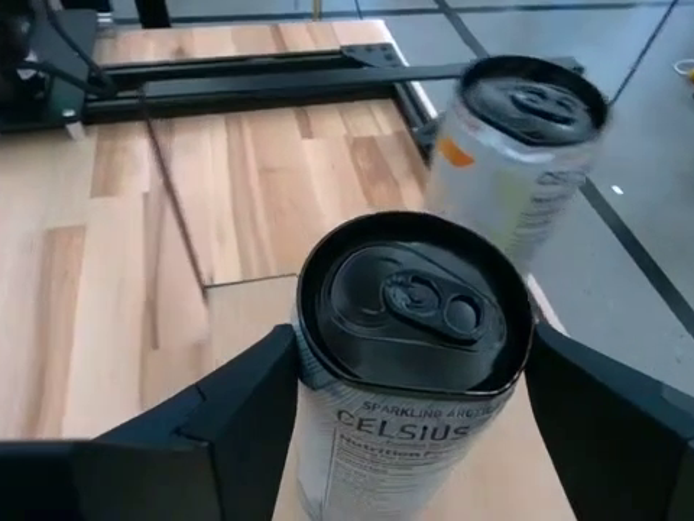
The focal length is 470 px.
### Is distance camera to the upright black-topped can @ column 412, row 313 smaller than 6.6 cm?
Nope.

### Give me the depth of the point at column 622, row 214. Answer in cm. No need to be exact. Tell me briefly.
It's roughly 161 cm from the lens.

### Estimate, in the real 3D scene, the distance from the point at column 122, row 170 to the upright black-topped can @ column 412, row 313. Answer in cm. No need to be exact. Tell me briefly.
I'd say 39 cm.

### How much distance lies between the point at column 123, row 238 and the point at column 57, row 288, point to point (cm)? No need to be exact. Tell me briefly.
About 6 cm, straight-line.

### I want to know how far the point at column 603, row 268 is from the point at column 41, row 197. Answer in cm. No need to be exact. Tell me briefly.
My estimate is 150 cm.

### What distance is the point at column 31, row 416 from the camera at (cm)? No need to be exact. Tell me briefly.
Depth: 29 cm.

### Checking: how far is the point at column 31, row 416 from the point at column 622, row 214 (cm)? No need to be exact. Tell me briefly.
Roughly 179 cm in a straight line.

